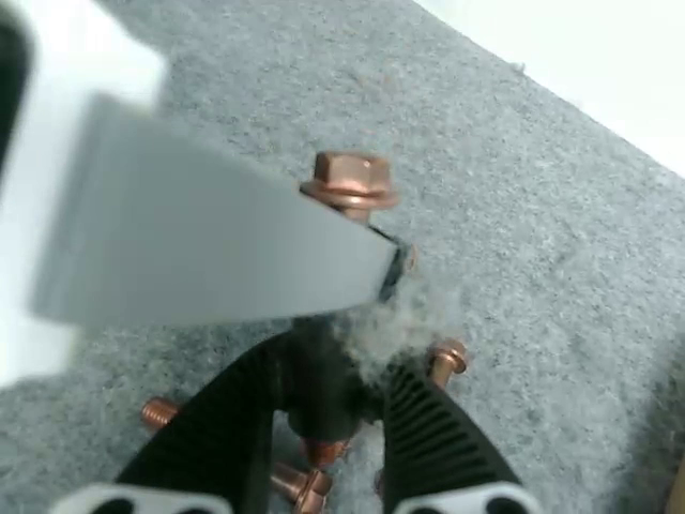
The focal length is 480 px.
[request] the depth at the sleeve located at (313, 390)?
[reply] about 11.3 cm
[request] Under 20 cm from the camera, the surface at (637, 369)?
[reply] no
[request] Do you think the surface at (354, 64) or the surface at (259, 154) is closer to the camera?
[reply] the surface at (259, 154)
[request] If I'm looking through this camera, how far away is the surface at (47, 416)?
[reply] about 16.6 cm
